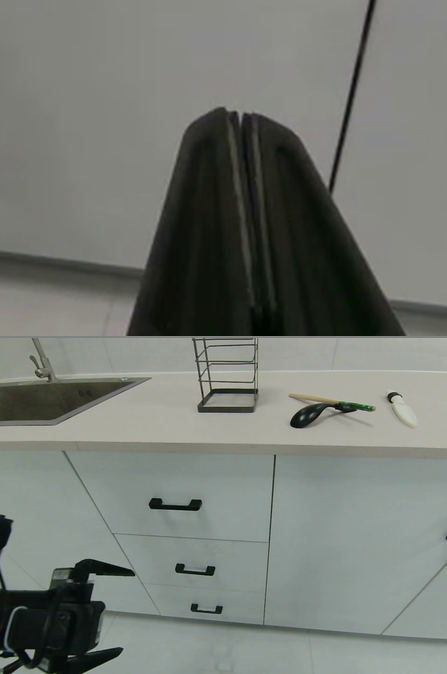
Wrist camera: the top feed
what is distance of the cabinet doors at column 150, row 9 to the camera
Report lengths in cm. Just the number. -> 44.0
Which is closest to the camera between point column 59, row 141 and point column 135, row 5? -> point column 135, row 5
I'd like the distance from the camera to point column 141, row 173. Report lengths in cm. Just the number. -> 58.3
depth from camera for point column 104, row 210
Report lengths in cm. Just the number. -> 63.3
I'd like the distance from the camera to point column 76, row 133. Report lengths in cm. Just the number. -> 54.7
does point column 403, row 133 exceed 40 cm in distance from the camera
(yes/no) -> yes
Find the depth of point column 408, row 105. Report lengths in cm. Just the number. -> 48.9
If I drew a straight line from the cabinet doors at column 150, row 9 to point column 141, row 173, how long would it be, in cm? Just the number. -> 18.0
